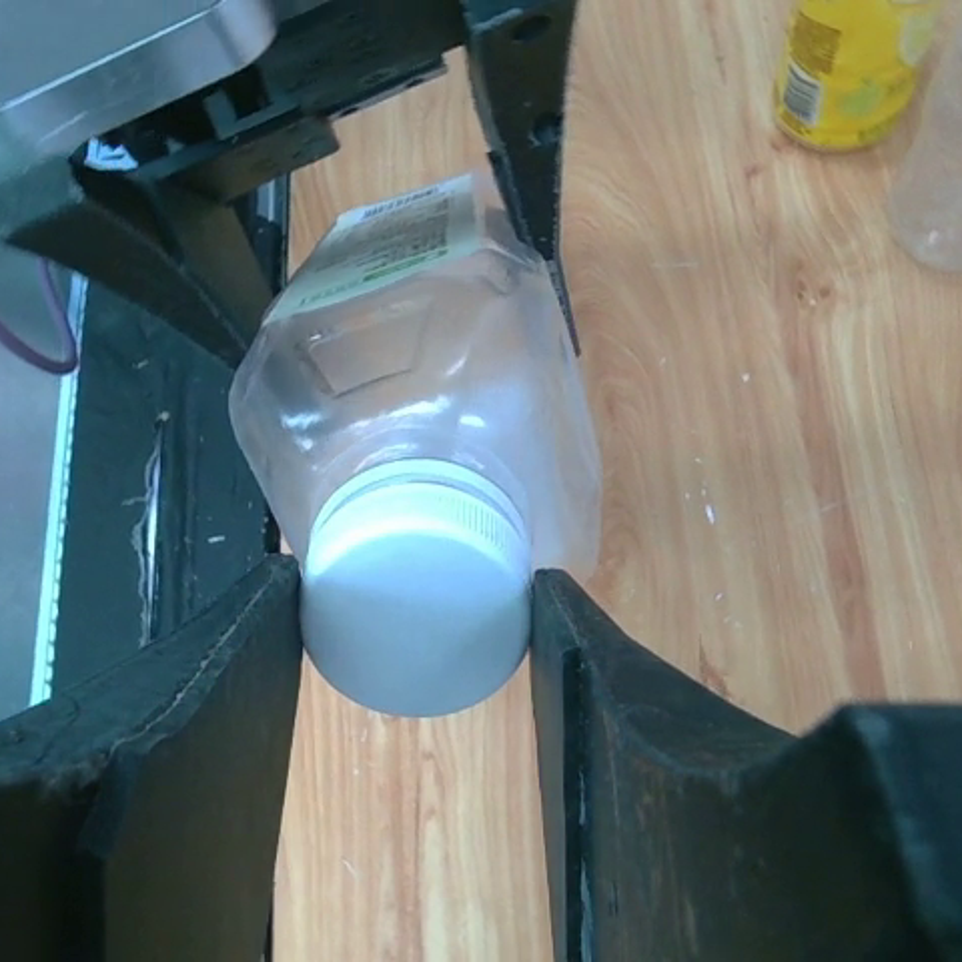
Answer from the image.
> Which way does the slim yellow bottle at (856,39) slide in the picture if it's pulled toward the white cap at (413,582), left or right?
left
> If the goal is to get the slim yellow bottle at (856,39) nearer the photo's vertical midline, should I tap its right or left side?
right
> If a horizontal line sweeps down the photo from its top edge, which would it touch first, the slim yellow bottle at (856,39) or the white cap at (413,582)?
the slim yellow bottle
